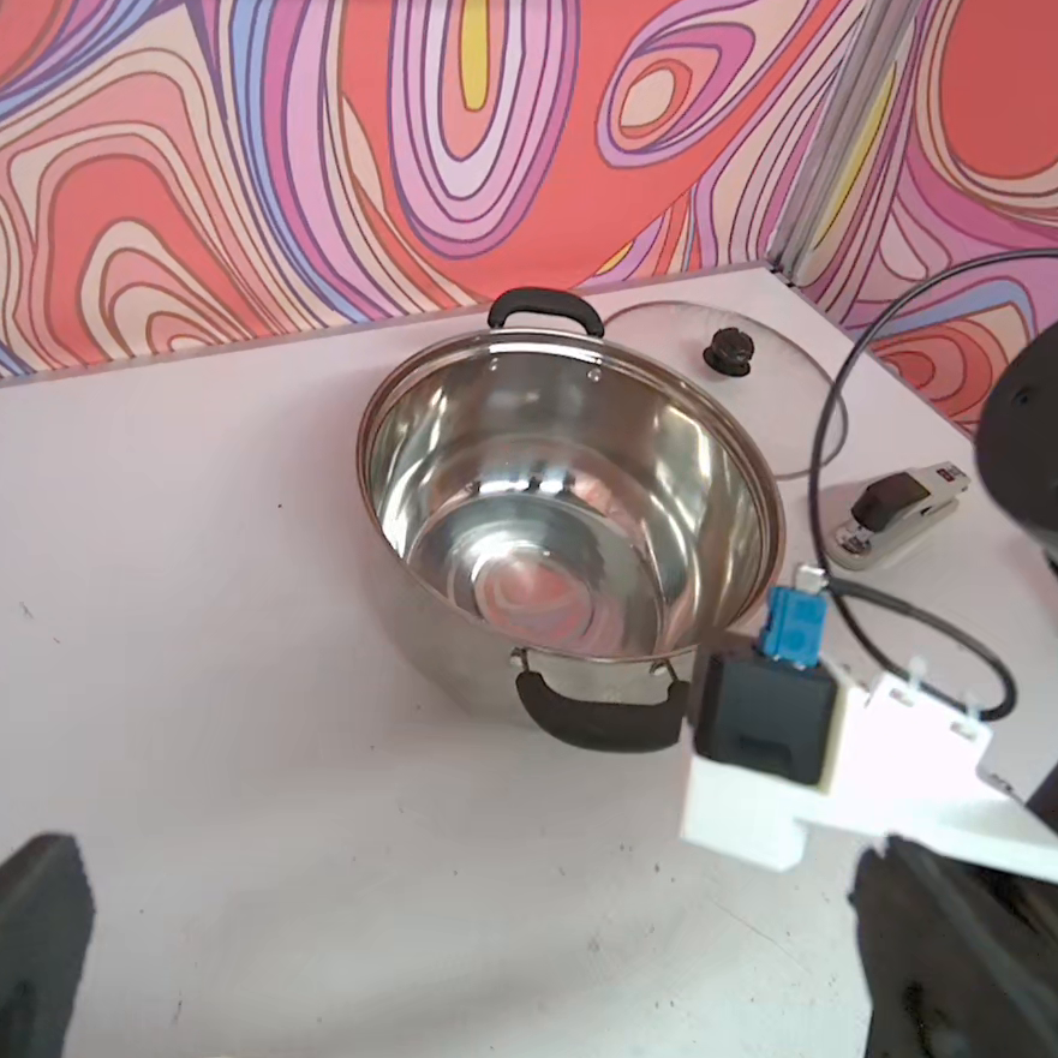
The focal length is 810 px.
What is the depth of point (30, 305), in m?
0.636
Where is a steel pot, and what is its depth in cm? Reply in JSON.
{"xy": [571, 495], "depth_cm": 61.0}
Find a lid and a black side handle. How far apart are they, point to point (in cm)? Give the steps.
Lid: at (723, 350), depth ≈ 77.3 cm
Black side handle: at (522, 300), depth ≈ 59.8 cm
Gap in the image plane ≈ 20.4 cm
Depth gap = 77.3 − 59.8 = 17.5 cm
Straight-line distance = √(gap in the image plane² + depth gap²) = √(20.4² + 17.5²) = 26.9 cm
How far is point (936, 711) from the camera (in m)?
0.198
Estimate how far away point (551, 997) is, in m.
0.389
